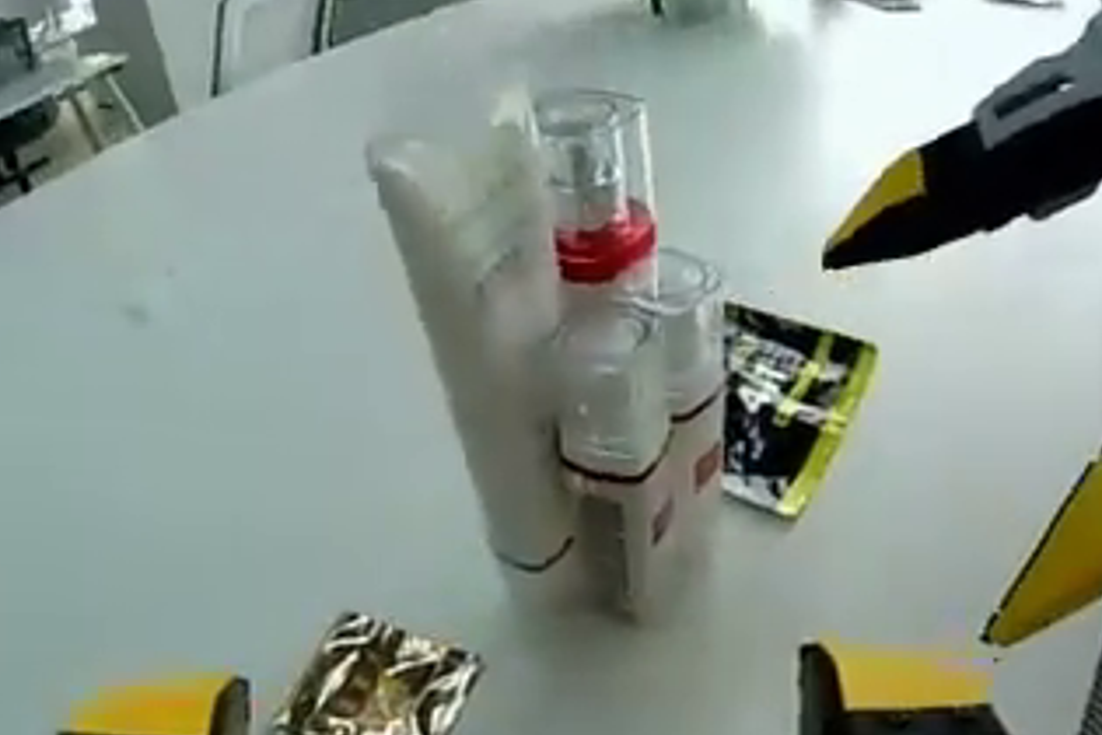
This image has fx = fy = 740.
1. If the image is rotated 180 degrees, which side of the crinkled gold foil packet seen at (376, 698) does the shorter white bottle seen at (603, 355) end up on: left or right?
Left.
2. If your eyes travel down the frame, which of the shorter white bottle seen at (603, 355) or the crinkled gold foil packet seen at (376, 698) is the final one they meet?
The crinkled gold foil packet.
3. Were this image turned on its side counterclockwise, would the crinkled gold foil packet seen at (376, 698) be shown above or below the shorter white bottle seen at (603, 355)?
Below.
